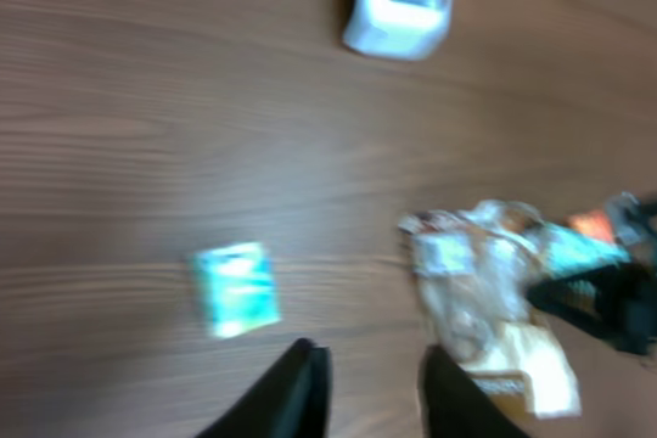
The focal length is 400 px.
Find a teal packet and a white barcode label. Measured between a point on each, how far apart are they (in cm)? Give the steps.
Teal packet: at (237, 286), depth ≈ 33.4 cm
White barcode label: at (443, 248), depth ≈ 43.8 cm
Offset in the image plane ≈ 19.4 cm
Depth offset = 43.8 - 33.4 = 10.4 cm
Total distance = sqrt(offset in the image plane^2 + depth offset^2) = sqrt(19.4^2 + 10.4^2) = 22.0 cm
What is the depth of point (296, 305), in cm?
38.2
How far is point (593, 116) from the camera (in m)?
0.584
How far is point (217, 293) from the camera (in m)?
0.328
